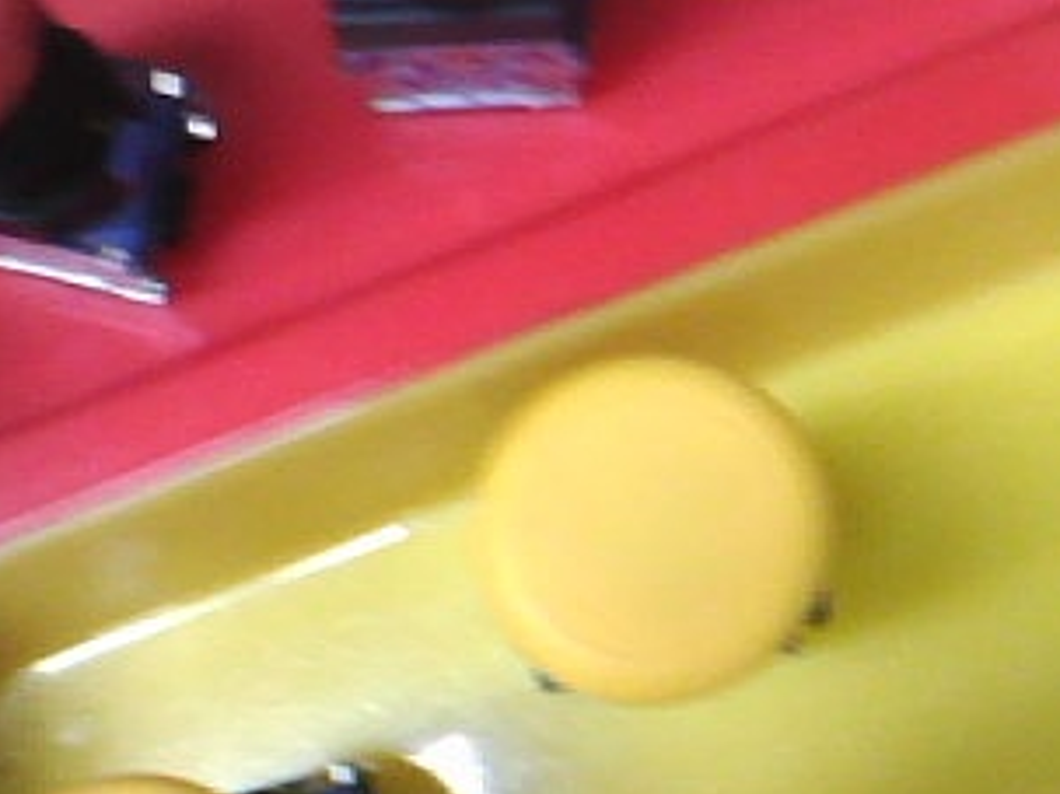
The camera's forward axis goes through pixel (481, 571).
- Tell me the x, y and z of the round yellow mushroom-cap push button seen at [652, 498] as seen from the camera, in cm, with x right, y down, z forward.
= 1.8, -0.8, 18.3
